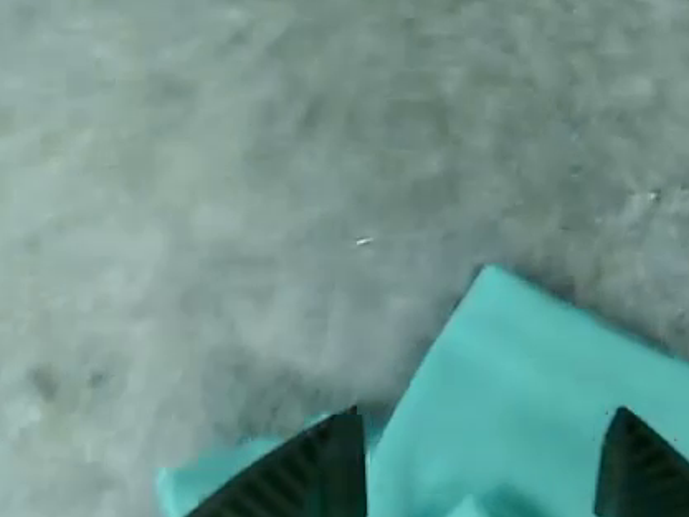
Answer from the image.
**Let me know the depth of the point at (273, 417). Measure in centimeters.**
17.4 cm

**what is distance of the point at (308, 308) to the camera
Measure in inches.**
6.7 in

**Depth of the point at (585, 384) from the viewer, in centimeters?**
16.2 cm

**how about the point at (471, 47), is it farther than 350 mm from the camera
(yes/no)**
no

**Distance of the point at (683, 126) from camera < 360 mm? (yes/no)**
yes

